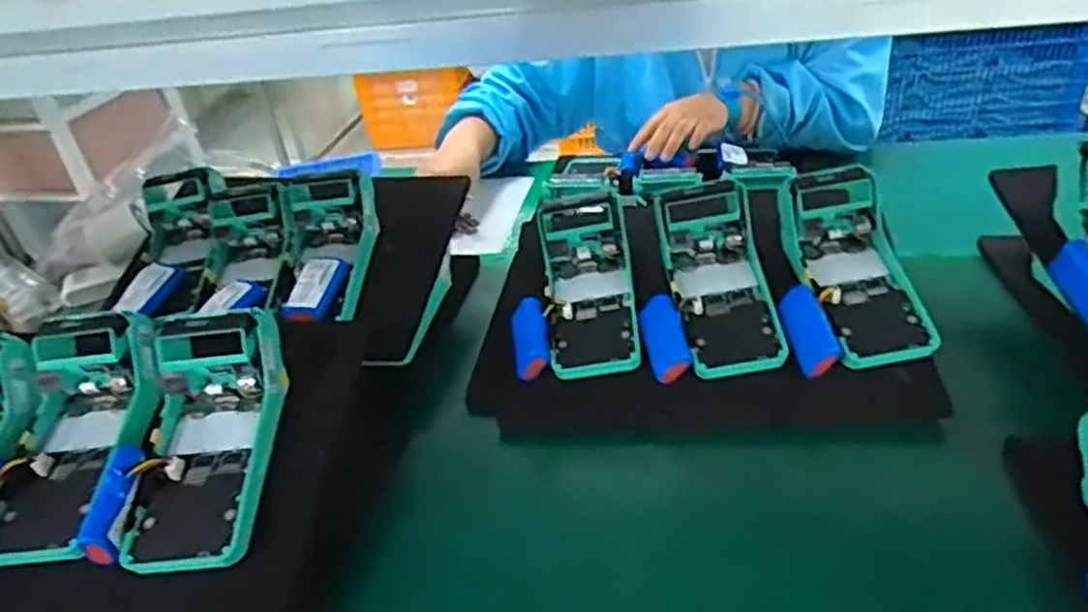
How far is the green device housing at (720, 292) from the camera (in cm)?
61.4
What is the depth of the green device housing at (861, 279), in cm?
59.9
